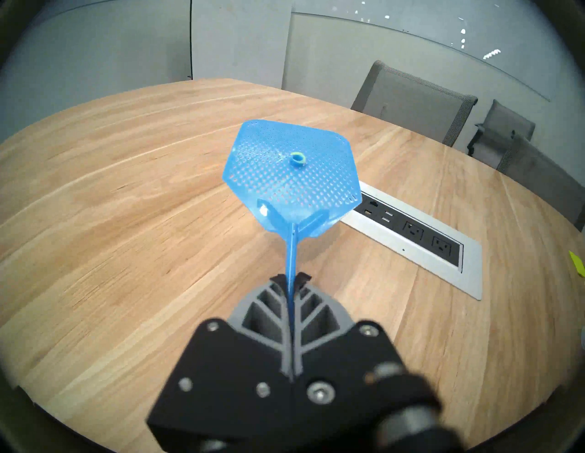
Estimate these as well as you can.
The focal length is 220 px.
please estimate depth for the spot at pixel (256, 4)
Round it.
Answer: 173 centimetres
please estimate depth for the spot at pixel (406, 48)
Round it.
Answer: 181 centimetres
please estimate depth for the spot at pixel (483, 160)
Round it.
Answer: 163 centimetres
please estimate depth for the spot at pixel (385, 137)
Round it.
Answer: 58 centimetres
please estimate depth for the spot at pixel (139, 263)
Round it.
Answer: 20 centimetres
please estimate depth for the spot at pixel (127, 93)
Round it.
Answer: 61 centimetres
